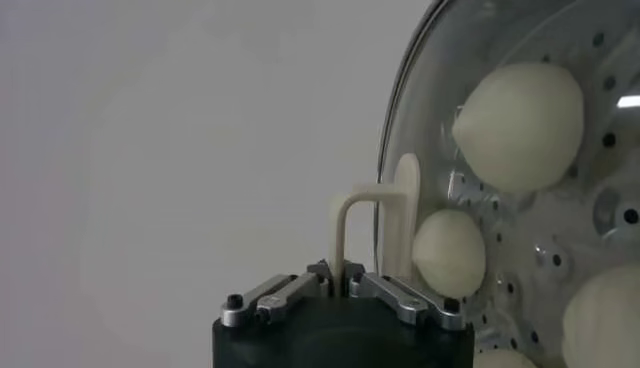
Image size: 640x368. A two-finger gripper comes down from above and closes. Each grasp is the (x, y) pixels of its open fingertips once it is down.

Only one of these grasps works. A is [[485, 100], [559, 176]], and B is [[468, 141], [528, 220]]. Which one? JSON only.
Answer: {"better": "A", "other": "slips"}

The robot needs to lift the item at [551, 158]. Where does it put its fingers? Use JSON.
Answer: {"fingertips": [[489, 190], [546, 58]]}

